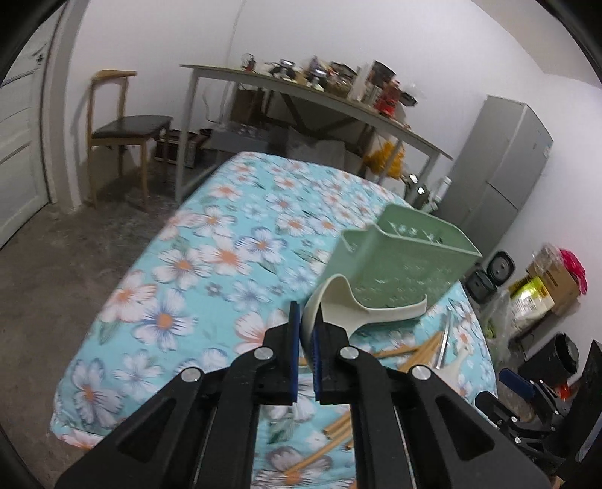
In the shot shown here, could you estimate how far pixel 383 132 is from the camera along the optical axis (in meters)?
1.775

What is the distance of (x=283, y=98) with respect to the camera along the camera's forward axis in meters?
1.631

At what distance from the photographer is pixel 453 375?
24.7cm

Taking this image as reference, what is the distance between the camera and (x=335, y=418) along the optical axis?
0.175m

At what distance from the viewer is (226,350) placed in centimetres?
19.8

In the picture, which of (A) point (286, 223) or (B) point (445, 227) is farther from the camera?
(A) point (286, 223)

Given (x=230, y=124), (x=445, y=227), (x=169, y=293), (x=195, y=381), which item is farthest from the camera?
(x=230, y=124)

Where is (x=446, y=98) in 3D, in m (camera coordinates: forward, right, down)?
(1.534, 1.403, -1.500)

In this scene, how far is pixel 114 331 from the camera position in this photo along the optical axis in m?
0.161

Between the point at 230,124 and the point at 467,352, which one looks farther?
the point at 230,124

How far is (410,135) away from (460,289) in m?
0.675

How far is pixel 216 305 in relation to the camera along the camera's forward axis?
0.231m

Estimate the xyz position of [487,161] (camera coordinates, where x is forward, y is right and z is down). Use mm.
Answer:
(1433, 1647, -818)

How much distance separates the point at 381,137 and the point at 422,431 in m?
2.195

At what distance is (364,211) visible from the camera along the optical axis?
524mm

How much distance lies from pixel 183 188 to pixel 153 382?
125.1 cm

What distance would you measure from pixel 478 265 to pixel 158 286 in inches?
104.69

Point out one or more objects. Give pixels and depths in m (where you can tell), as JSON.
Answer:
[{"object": "cream ladle", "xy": [353, 304]}, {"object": "wooden chair", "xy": [124, 131], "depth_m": 0.698}]
